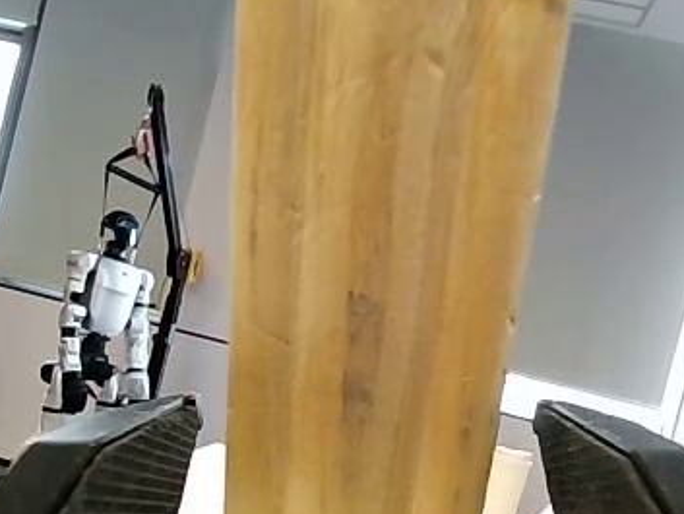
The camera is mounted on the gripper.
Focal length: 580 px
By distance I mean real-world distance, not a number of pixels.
- dist pixel (376,443) to pixel (405,177): 1.5 in
- distance between pixel (508,177) and pixel (495,132): 0.2 in
- pixel (349,319) → pixel (388,468) length: 0.9 in
- camera range to pixel (388,468): 3.2 in
